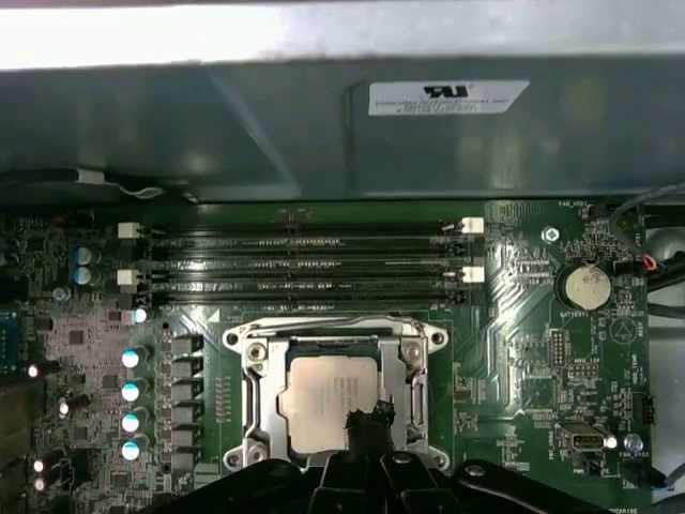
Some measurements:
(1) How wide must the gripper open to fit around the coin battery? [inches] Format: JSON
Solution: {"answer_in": 0.9}
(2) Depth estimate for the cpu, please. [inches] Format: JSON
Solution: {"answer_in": 7.4}
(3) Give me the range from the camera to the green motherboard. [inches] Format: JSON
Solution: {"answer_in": 7.6}
